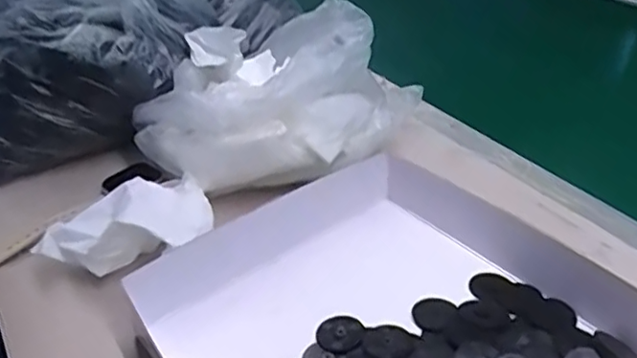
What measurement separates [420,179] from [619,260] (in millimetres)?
134

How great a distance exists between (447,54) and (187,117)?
38.44 inches

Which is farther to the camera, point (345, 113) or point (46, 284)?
point (345, 113)

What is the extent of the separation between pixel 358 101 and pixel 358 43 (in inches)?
1.68

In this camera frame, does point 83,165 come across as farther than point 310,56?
Yes

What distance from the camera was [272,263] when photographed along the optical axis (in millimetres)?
400

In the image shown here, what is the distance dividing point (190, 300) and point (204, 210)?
56 mm

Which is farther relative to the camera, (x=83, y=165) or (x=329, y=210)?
(x=83, y=165)

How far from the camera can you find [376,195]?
431mm

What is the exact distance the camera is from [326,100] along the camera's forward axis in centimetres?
43.9

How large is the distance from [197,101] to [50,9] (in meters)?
0.139

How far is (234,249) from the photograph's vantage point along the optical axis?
0.377m

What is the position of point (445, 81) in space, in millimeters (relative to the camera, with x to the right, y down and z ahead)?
(275, -210, 1325)

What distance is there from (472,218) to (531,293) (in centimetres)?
6.1

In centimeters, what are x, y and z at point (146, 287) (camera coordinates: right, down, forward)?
(-9.7, 6.1, 34.4)

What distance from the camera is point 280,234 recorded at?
398 millimetres

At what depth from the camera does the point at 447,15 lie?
1.283 metres

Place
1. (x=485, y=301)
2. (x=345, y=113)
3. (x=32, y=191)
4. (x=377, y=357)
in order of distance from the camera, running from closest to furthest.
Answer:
(x=377, y=357)
(x=485, y=301)
(x=345, y=113)
(x=32, y=191)

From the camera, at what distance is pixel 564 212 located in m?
0.432

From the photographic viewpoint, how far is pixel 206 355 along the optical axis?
0.385 m

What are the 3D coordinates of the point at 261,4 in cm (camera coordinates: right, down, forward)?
(-6.1, -19.0, 66.8)

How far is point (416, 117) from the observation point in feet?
1.718

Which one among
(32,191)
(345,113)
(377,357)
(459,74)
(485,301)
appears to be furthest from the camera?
(459,74)
